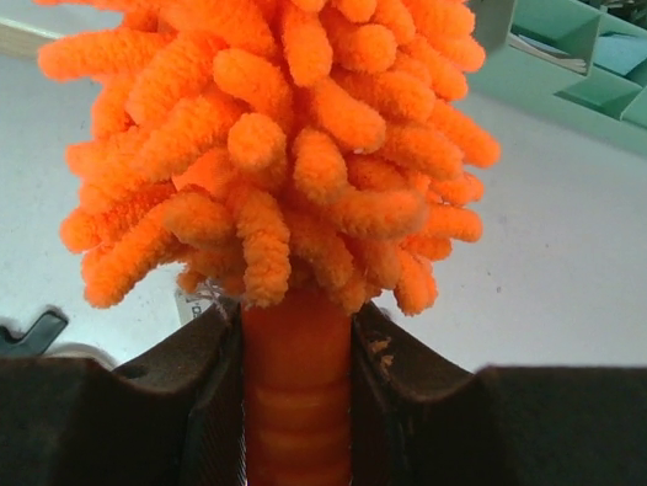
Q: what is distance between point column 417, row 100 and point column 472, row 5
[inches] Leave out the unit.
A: 18.5
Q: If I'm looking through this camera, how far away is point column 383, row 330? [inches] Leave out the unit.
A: 4.1
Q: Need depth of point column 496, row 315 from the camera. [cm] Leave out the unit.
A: 49.5
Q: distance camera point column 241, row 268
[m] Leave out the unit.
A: 0.090
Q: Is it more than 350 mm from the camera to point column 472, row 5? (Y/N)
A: Y
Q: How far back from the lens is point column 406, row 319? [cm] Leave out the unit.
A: 47.1
